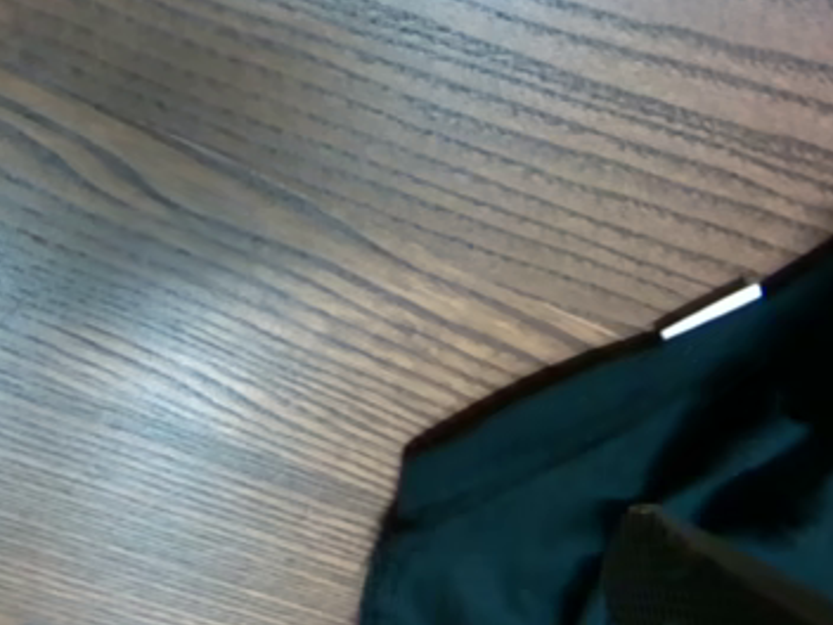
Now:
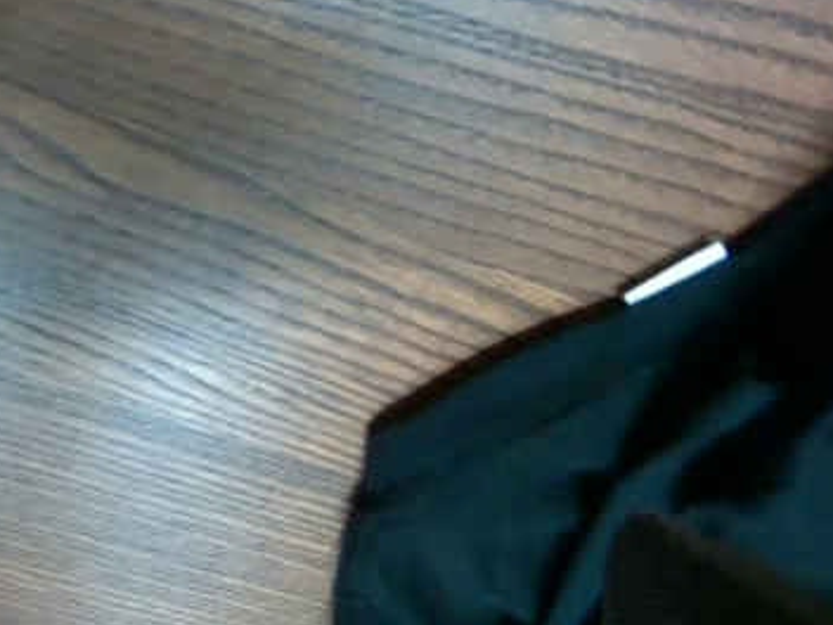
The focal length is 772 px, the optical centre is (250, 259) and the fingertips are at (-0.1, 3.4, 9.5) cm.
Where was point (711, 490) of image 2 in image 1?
[738, 521]
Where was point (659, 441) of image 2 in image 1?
[688, 474]
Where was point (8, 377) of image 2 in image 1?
[56, 388]
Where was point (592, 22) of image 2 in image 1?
[652, 68]
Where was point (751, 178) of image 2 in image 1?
[792, 223]
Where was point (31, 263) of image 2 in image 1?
[87, 278]
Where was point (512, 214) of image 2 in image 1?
[560, 248]
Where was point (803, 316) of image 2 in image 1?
out of view
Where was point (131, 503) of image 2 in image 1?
[166, 515]
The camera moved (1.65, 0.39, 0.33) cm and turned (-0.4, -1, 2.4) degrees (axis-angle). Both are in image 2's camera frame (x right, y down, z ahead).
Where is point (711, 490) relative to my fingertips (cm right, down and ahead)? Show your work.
In image 1: (738, 521)
Lens distortion: small
With the camera's turn undone = (738, 521) rotated by (0.4, 1, -2.4) degrees = (767, 497)
Shift in x = 767 − 711 = 56 px
Pixels from centre = 767 − 250 = 517 px
Depth = (focal length × move right − pixels from centre × move ahead) / shift = (772 × 1.65 − 517 × 0.33) / 56 = (1273.8 − 170.61) / 56 = 1103.19 / 56 = 19.7 cm
Right of the camera = (x − centre x) × depth / focal length = (711 − 250) × 19.7 / 772 = 11.8 cm
Down from the camera = (y − centre y) × depth / focal length = (490 − 259) × 19.7 / 772 = 5.9 cm
From the fingertips = (right, down, depth) − fingertips = (11.8, 5.9, 19.7) − (-0.1, 3.4, 9.5) = (11.9, 2.5, 10.2) cm
Is that point where the fingertips would close? no
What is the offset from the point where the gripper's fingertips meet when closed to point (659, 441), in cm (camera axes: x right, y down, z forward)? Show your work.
In image 1: (688, 474)
Lens distortion: small
With the camera's turn undone = (688, 474) rotated by (0.4, 1, -2.4) degrees = (714, 451)
Shift in x = 714 − 659 = 55 px
Pixels from centre = 714 − 250 = 464 px
Depth = (focal length × move right − pixels from centre × move ahead) / shift = (772 × 1.65 − 464 × 0.33) / 55 = (1273.8 − 153.12) / 55 = 1120.68 / 55 = 20.4 cm
Right of the camera = (x − centre x) × depth / focal length = (659 − 250) × 20.4 / 772 = 10.8 cm
Down from the camera = (y − centre y) × depth / focal length = (441 − 259) × 20.4 / 772 = 4.8 cm
From the fingertips = (right, down, depth) − fingertips = (10.8, 4.8, 20.4) − (-0.1, 3.4, 9.5) = (10.9, 1.4, 10.9) cm
Is that point where the fingertips would close? no
